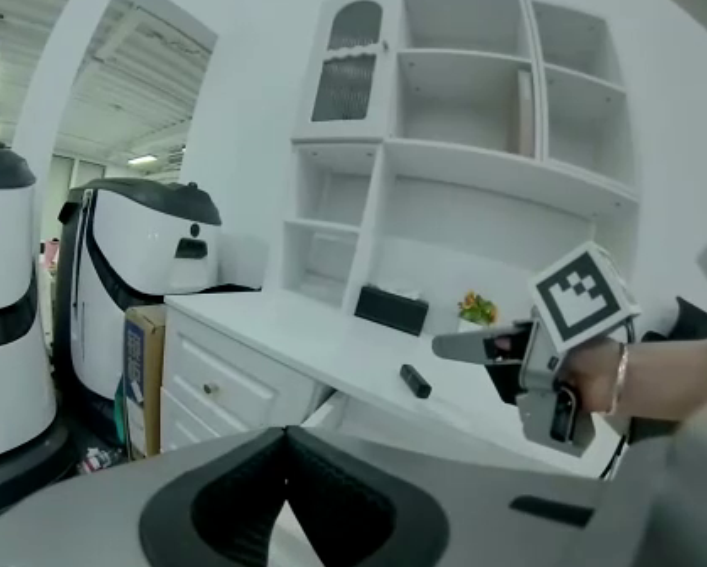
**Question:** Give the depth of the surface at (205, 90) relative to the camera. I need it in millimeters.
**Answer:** 1257

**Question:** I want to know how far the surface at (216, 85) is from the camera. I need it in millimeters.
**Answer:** 1219

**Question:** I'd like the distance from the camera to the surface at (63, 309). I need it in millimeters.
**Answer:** 599

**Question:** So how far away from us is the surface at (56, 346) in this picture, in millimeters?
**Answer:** 613

